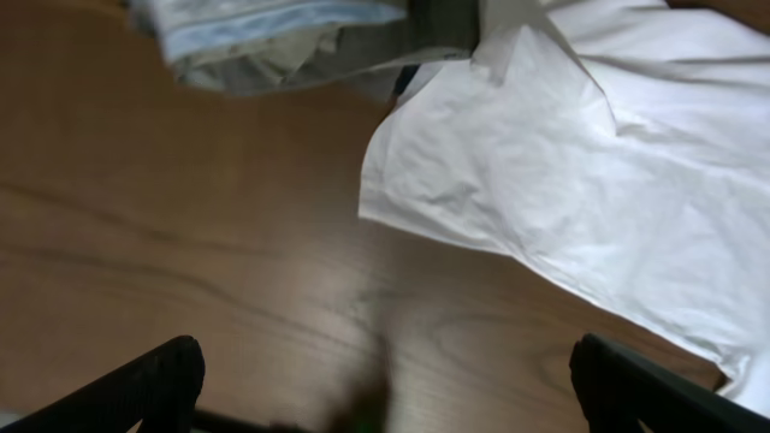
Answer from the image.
Tell me the gap between the fingertips and the white cloth at [570, 156].
Answer: 331 millimetres
